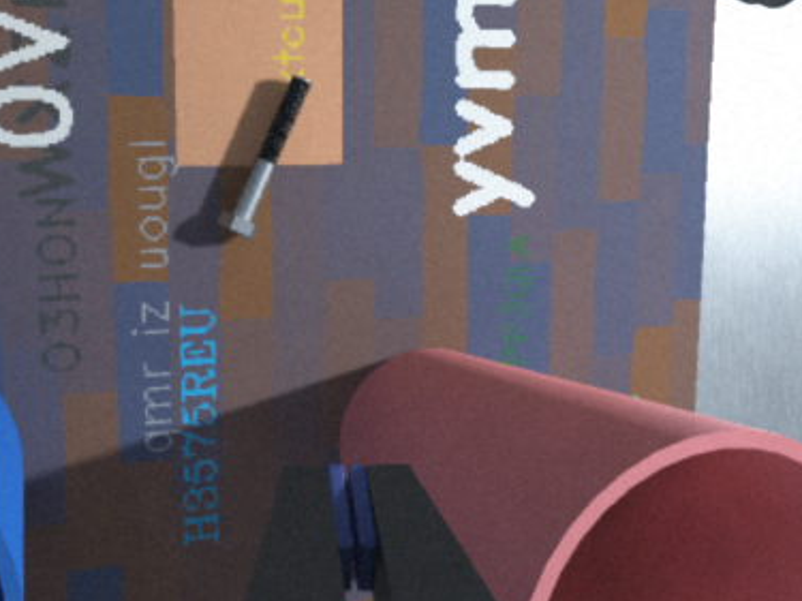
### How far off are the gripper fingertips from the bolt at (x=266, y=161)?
12.6 centimeters

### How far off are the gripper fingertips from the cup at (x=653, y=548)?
12.6 centimeters

